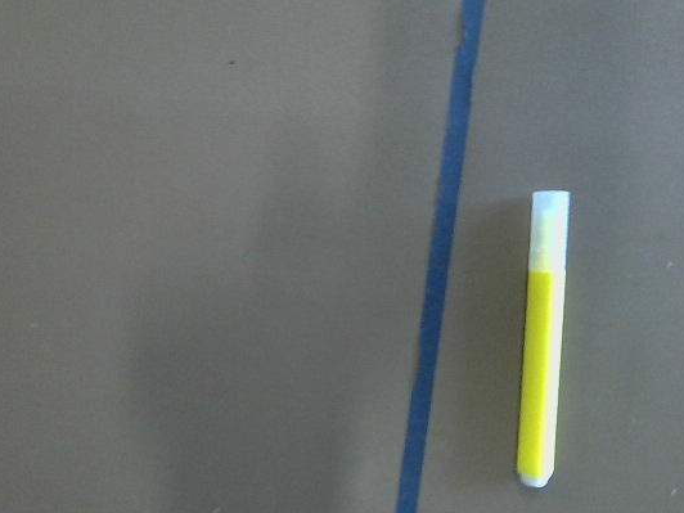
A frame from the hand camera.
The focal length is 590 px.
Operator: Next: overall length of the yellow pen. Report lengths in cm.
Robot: 13.5 centimetres
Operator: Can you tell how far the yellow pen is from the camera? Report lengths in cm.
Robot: 26.3 centimetres
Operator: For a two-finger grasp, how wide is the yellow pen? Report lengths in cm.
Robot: 1.6 centimetres
